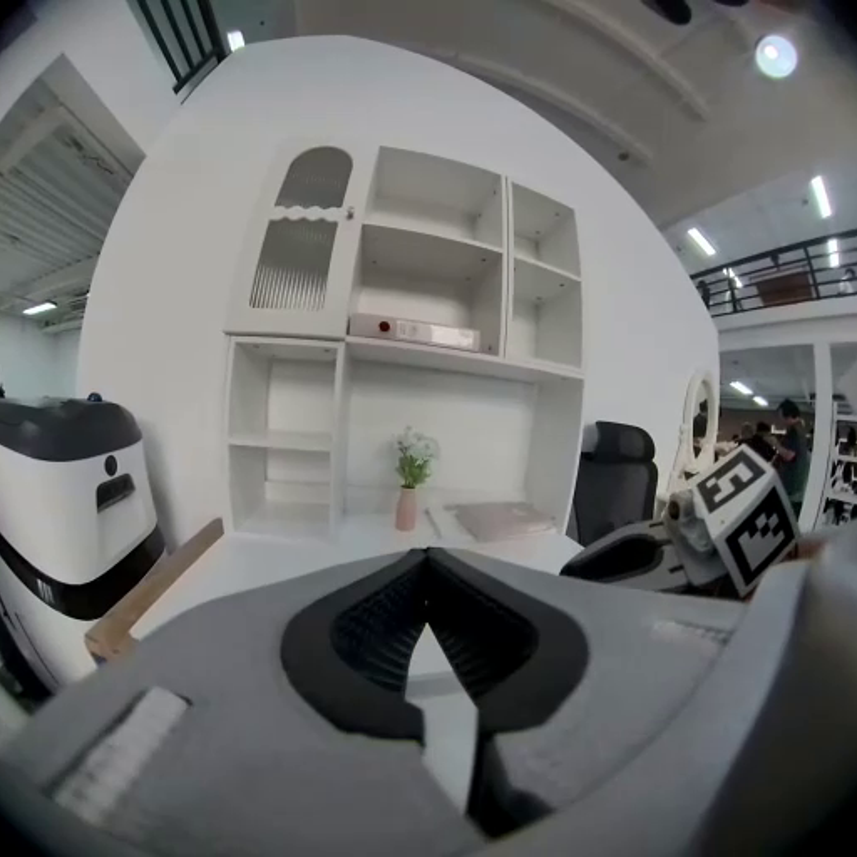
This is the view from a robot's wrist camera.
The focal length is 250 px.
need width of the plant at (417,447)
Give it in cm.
12.0 centimetres
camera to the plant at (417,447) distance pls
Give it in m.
0.703 metres
